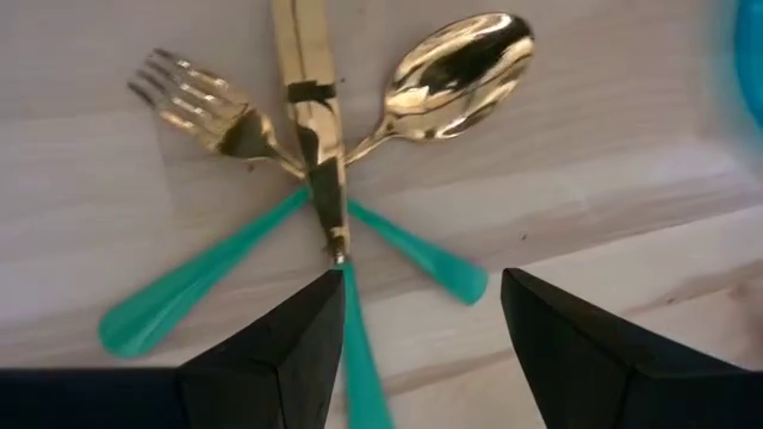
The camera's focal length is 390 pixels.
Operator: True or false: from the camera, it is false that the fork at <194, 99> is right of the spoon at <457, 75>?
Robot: true
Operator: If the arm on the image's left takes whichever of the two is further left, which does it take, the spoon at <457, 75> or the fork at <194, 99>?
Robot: the fork
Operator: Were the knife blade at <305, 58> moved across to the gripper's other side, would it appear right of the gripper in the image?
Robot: yes
